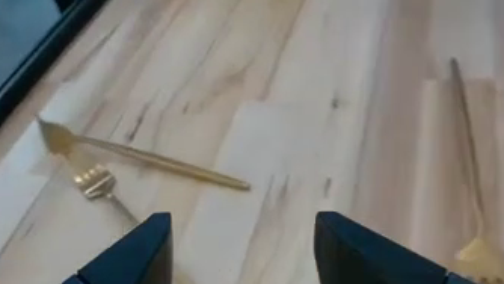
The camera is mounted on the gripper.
After rotating the image 180 degrees, is the gold utensil located at [59, 135] on the right or left of the gold rod-like handle located at [169, 165]?
Answer:
right
Turning the picture a quarter turn counterclockwise, is the gold utensil located at [59, 135] then above or below the gold rod-like handle located at [169, 165]?
Answer:
below
If the gripper slid straight sideways into the gold fork located at [95, 182], which side of the gold fork located at [95, 182], as the camera sees it, would not take the hit, left or right?
Answer:
left
